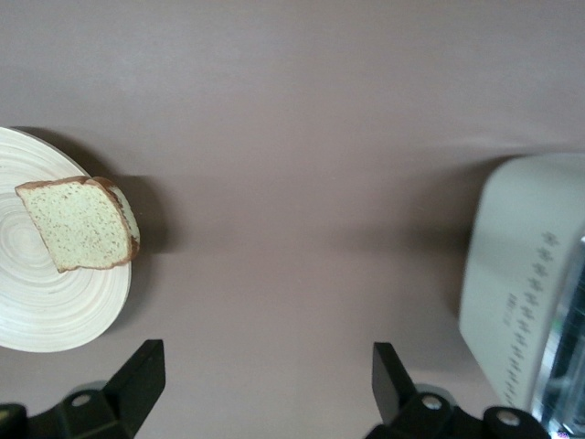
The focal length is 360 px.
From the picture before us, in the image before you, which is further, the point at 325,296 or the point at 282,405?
the point at 282,405

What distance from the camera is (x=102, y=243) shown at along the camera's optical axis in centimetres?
39.7

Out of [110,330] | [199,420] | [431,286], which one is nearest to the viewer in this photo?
[431,286]

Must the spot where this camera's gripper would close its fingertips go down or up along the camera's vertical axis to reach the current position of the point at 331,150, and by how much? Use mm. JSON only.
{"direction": "up", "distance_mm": 139}

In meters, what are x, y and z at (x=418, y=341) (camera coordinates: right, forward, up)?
(0.166, 0.474, -0.162)

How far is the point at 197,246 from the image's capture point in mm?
450

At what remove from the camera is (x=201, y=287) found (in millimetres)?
469

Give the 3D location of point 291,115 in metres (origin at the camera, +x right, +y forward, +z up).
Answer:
(-0.004, 0.390, 0.116)

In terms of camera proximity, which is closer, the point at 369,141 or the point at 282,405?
the point at 369,141

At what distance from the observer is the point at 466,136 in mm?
385

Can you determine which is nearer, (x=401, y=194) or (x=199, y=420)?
(x=401, y=194)

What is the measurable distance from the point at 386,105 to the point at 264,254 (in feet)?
0.74

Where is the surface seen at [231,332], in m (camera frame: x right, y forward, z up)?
(-0.087, 0.489, -0.154)

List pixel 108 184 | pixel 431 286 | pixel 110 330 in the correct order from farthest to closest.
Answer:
pixel 110 330
pixel 431 286
pixel 108 184

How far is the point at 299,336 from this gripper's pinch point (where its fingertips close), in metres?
0.34

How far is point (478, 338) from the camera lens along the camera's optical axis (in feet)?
1.25

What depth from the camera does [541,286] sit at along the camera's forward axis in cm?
27.3

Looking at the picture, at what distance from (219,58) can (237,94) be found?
0.04m

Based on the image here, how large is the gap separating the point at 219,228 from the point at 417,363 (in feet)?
1.07

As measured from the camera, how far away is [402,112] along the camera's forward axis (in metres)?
0.38

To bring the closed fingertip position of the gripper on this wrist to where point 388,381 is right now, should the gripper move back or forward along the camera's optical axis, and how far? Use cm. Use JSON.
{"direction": "back", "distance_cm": 4.4}

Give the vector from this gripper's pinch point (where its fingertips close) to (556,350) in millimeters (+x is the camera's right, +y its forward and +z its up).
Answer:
(208, 101, -38)

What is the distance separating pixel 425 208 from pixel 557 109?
0.550 feet

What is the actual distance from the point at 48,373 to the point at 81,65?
0.46 m

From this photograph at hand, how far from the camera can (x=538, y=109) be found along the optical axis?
371 mm

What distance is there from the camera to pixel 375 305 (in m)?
0.46

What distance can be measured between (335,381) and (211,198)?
1.028 feet
